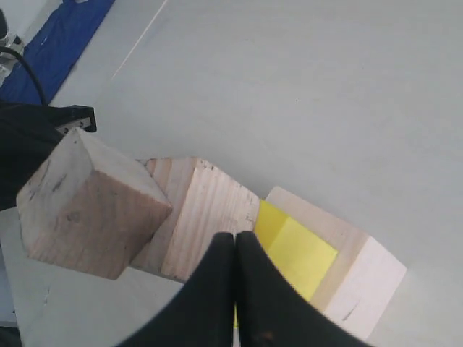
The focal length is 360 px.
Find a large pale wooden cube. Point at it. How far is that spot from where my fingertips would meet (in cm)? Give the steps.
Where the fingertips would meet: at (234, 259), depth ~ 12.0 cm
Large pale wooden cube: at (92, 206), depth ~ 12.5 cm
Ahead = object depth - fingertip depth = 12.5 - 12.0 = 0.5 cm
Right of the fingertips ~ -5.0 cm
Down from the fingertips ~ -1.7 cm
Distance = sqrt(ahead**2 + right**2 + down**2) = sqrt(0.5**2 + (-5.0)**2 + (-1.7)**2) = 5.3 cm
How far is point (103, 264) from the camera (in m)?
0.139
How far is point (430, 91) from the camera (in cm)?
30.8
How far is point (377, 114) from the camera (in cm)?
32.9
